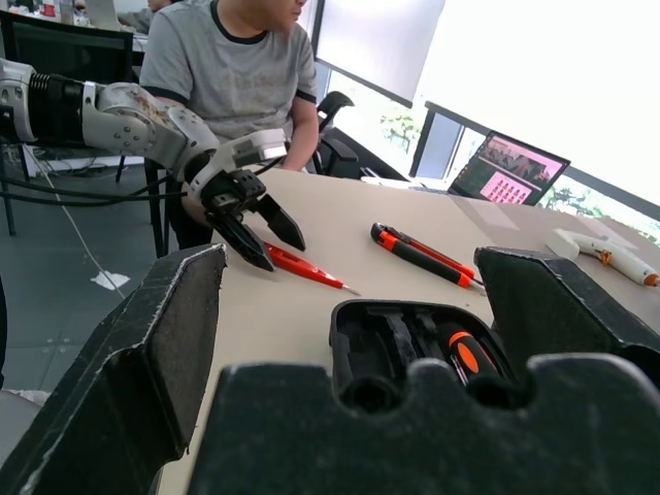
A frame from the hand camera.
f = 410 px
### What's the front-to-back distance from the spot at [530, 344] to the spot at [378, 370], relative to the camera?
22.7 cm

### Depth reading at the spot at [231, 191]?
40.3 cm

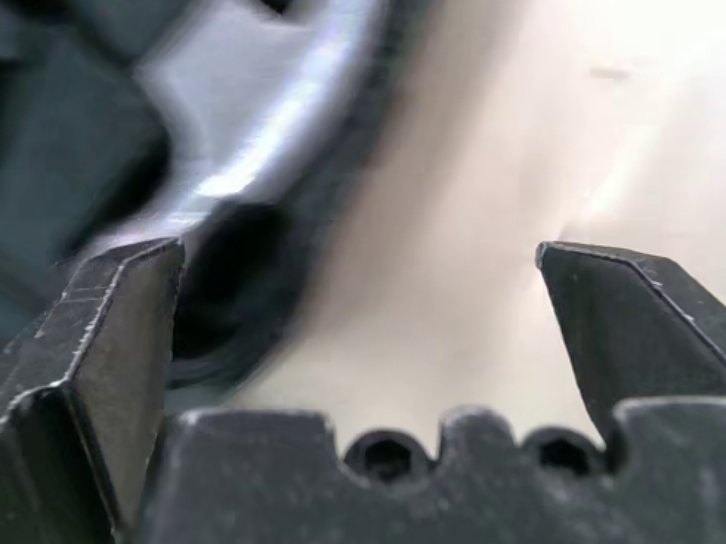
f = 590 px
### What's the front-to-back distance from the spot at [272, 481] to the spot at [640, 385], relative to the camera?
3.1 cm

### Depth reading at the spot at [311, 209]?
11.1 cm

